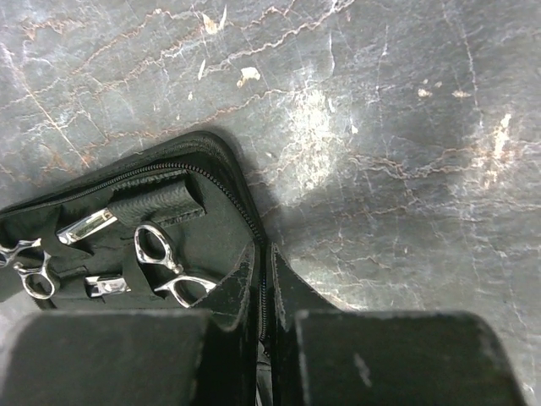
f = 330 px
What is the distance between the camera and the spot at (99, 188)? 18.5cm
Estimate how far from the lens the spot at (208, 261) is. 17.0cm
I'm checking: the spot at (172, 252) further than 25cm from the camera? Write 1 for yes and 0 for no. 0
the depth at the spot at (248, 243)? 15.5cm
Which has the larger depth value, the spot at (304, 141) or the spot at (48, 324)? The spot at (304, 141)
Please report the distance between the lens and the spot at (312, 74). 12.0cm
I need the actual distance from the spot at (99, 188) to the spot at (304, 141), not the on-screen one. 12.3cm
What's the spatial distance between the spot at (48, 324) and the spot at (312, 74)? 11.2cm
